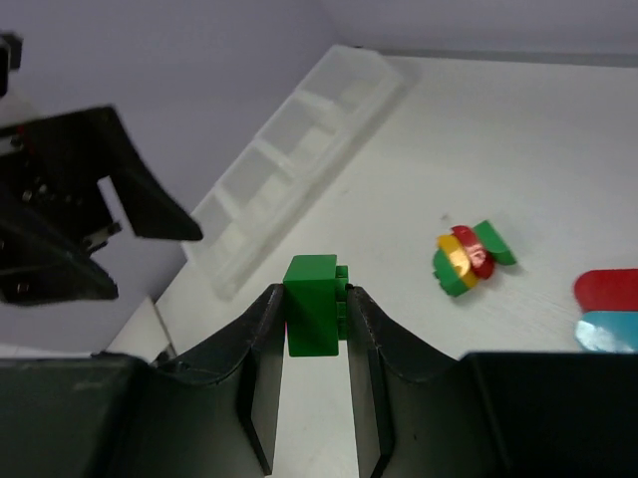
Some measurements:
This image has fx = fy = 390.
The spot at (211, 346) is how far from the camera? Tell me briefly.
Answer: 8.8 cm from the camera.
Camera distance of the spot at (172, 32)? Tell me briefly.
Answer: Depth: 71.8 cm.
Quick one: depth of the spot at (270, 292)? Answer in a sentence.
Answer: That's 13.3 cm.
